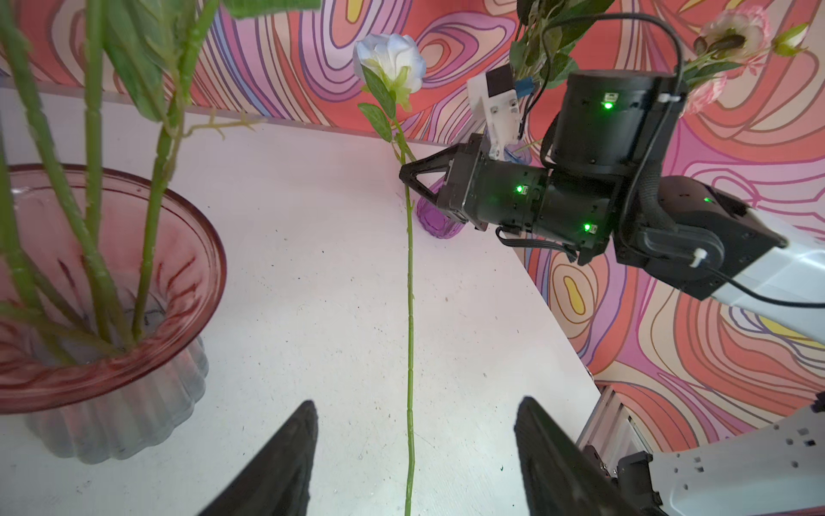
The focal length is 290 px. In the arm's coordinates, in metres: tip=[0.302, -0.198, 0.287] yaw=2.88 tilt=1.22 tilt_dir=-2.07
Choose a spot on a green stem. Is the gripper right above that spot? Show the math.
Green stem: pixel (161, 169)
Where the gripper would land: (254, 477)
Error right in the picture ≈ -0.109 m
Error up in the picture ≈ 0.092 m
Picture right, in the arm's axes = (cos(yaw), sin(yaw)) = (cos(2.88), sin(2.88)) = (-0.966, 0.259)
Picture up, in the arm's axes = (-sin(yaw), cos(yaw)) = (-0.259, -0.966)
Move = error right * picture right + error up * picture up = -0.109 * (-0.966, 0.259) + 0.092 * (-0.259, -0.966) = (0.081, -0.117) m
Goal = tip + move = (0.302, -0.198) + (0.081, -0.117) = (0.383, -0.315) m
Length of the move = sqrt(0.081^2 + (-0.117)^2) = 0.142 m
Lined up (within 0.02 m)? 0.142 >= 0.02, so no
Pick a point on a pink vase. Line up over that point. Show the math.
Pink vase: pixel (101, 409)
Where the gripper would land: (254, 477)
Error right in the picture ≈ -0.106 m
Error up in the picture ≈ 0.020 m
Picture right, in the arm's axes = (cos(yaw), sin(yaw)) = (cos(2.88), sin(2.88)) = (-0.966, 0.259)
Picture up, in the arm's axes = (-sin(yaw), cos(yaw)) = (-0.259, -0.966)
Move = error right * picture right + error up * picture up = -0.106 * (-0.966, 0.259) + 0.020 * (-0.259, -0.966) = (0.097, -0.047) m
Goal = tip + move = (0.302, -0.198) + (0.097, -0.047) = (0.399, -0.245) m
Length of the move = sqrt(0.097^2 + (-0.047)^2) = 0.108 m
Lined up before the move (within 0.02 m)? 0.108 >= 0.02, so no
